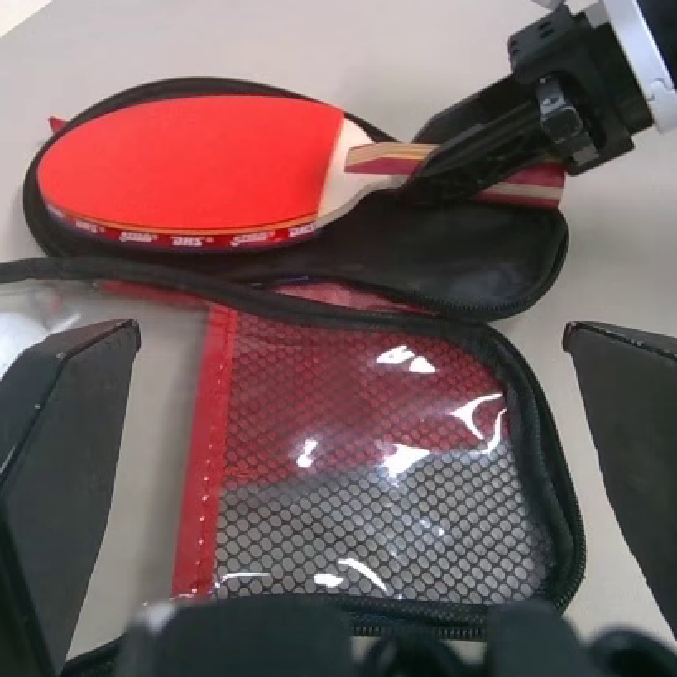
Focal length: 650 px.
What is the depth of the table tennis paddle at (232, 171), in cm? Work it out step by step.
True size ≈ 18.2 cm
Endpoints: (39, 180), (417, 163)
Size in pixels = √((417 − 39)² + (180 − 163)²) = 378 px
Distance from the camera = focal length × true size / size in pixels = 650 × 18.2 / 378 = 31.3 cm
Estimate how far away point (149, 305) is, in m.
0.30
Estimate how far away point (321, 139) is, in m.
0.32
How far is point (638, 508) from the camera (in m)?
0.08
